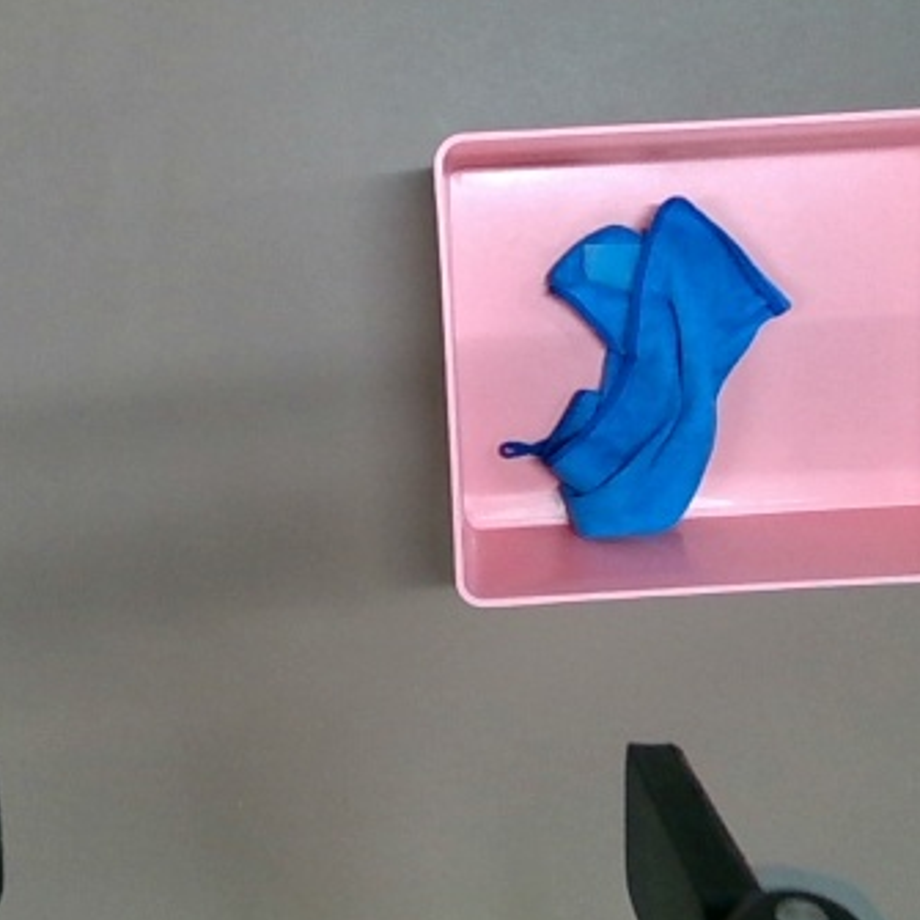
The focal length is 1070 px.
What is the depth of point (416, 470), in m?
0.642
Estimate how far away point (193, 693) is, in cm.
66.9
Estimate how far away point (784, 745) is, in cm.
66.7
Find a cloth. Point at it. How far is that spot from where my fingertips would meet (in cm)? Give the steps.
Where the fingertips would meet: at (312, 767), depth: about 16.4 cm
Cloth: at (671, 295), depth: about 59.8 cm
Ahead = object depth - fingertip depth = 59.8 - 16.4 = 43.4 cm
Right of the fingertips: about 17.3 cm
Down from the fingertips: about -10.8 cm
Total distance = sqrt(ahead^2 + right^2 + down^2) = sqrt(43.4^2 + 17.3^2 + (-10.8)^2) = 48.0 cm
